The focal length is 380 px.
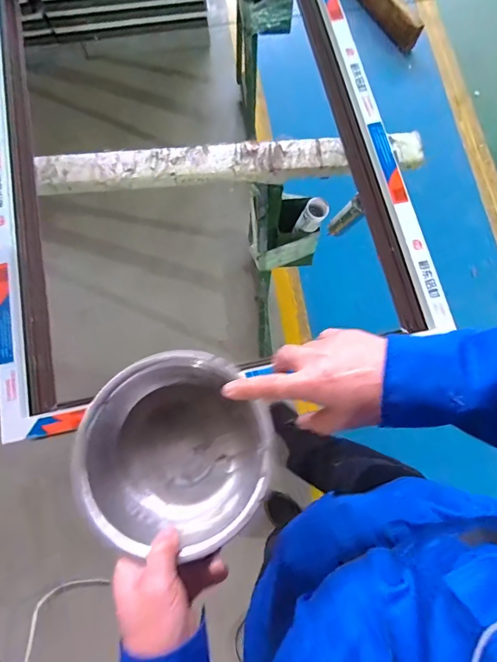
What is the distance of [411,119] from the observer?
181.8cm

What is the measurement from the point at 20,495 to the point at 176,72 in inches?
78.95

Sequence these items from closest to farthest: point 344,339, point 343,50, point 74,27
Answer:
point 344,339 < point 343,50 < point 74,27

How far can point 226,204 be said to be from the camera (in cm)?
137.2

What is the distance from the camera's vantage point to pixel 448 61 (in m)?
1.758

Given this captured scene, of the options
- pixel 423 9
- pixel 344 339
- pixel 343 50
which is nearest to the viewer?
pixel 344 339

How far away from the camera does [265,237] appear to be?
86.8cm

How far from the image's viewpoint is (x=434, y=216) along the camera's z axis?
5.790ft

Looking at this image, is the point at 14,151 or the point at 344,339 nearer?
the point at 344,339

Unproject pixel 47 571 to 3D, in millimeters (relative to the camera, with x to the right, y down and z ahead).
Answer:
(-723, 867, 1387)

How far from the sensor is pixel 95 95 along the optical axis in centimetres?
188.4

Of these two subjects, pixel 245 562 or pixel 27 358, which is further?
pixel 245 562

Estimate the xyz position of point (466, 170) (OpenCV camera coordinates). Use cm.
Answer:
(92.9, -68.6, 164.2)

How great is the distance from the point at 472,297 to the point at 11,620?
2030mm

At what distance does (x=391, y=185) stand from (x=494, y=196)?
1.288 metres

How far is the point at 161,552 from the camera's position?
33.7cm

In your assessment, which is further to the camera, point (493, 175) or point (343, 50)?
point (493, 175)

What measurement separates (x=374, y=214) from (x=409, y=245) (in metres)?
0.107

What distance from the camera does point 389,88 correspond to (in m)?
1.869

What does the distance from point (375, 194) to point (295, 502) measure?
3.138 feet

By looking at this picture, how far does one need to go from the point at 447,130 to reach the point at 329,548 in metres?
1.900

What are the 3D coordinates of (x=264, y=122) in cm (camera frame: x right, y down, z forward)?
(7.0, -89.2, 164.3)

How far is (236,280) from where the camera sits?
1480 mm
